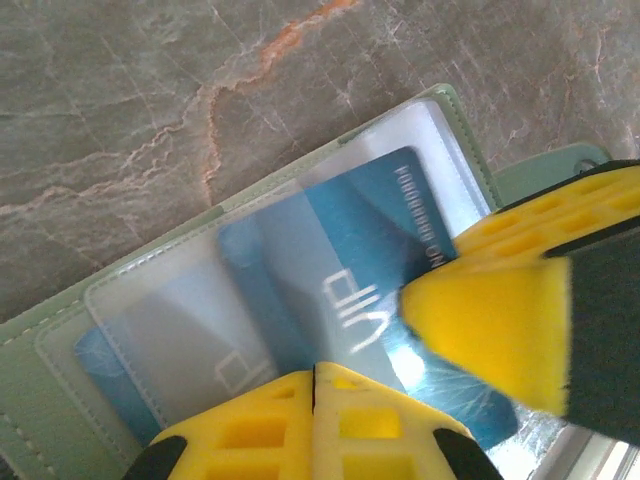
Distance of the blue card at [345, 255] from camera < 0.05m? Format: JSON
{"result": false}
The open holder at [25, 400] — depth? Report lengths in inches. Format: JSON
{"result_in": 2.9}
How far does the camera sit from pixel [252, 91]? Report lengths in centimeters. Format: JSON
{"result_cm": 11.0}
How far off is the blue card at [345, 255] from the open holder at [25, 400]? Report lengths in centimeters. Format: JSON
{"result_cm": 7.2}
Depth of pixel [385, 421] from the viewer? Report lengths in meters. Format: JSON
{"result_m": 0.071}
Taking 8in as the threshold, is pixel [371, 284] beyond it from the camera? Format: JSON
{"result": false}
